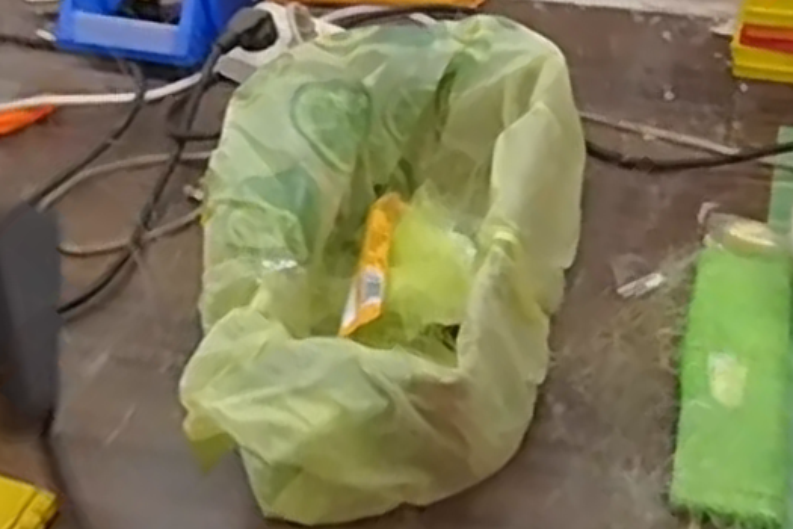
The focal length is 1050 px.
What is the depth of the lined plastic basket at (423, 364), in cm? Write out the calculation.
Edge pixels: (386, 23), (386, 514)
True size ~ 28.5 cm
Apparent size = 514 - 23 = 491 px
Depth = focal length * true size / apparent size = 1050 * 28.5 / 491 = 60.9 cm
